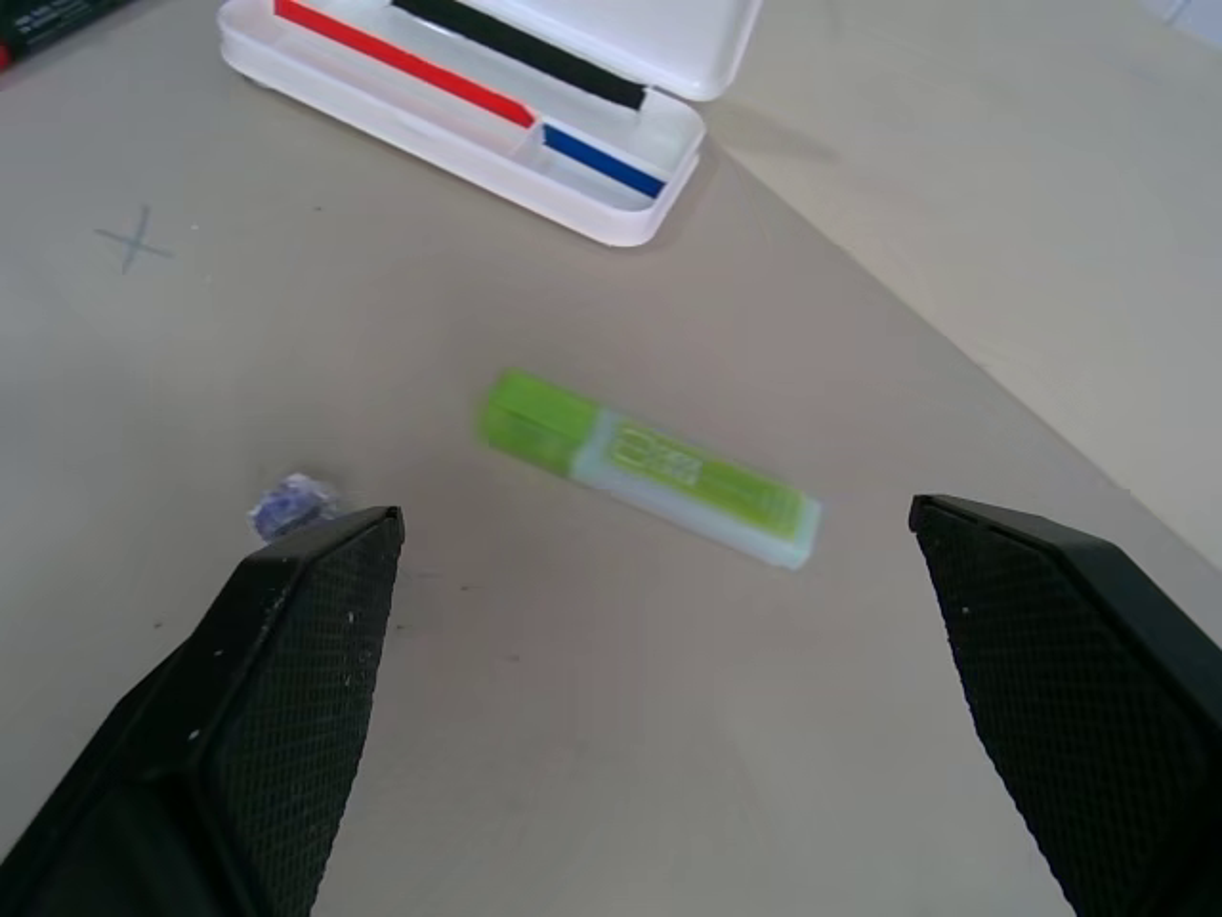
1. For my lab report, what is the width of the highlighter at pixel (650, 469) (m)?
0.022m
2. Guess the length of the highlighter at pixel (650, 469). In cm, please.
10.5cm
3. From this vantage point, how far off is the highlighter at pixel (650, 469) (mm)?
222mm
